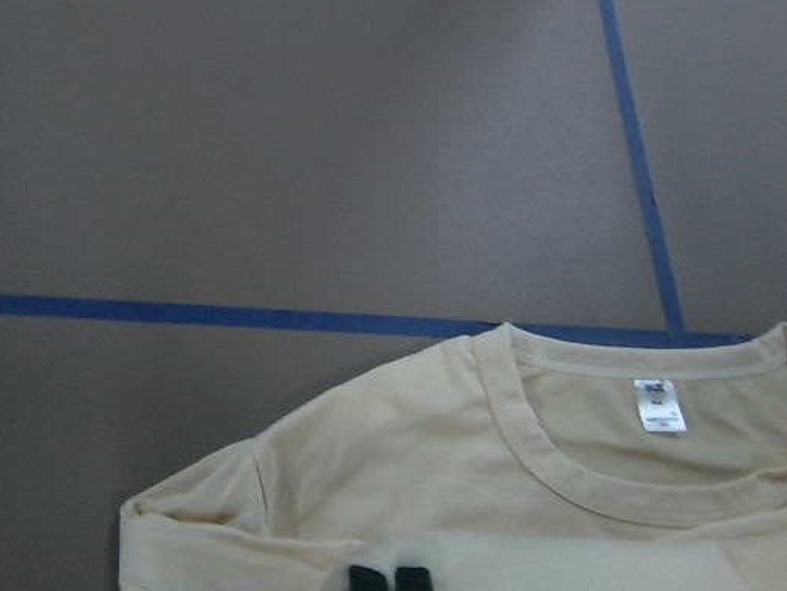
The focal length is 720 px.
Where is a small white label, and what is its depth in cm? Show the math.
Location: (660, 413)
Edge pixels: (660, 380), (660, 432)
Size in pixels = 432 - 380 = 52 px
True size ≈ 2.5 cm
Distance from the camera = focal length * true size / size in pixels = 720 * 2.5 / 52 = 34.6 cm
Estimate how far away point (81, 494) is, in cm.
31.2
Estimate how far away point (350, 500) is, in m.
0.321
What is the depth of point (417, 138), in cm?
41.2
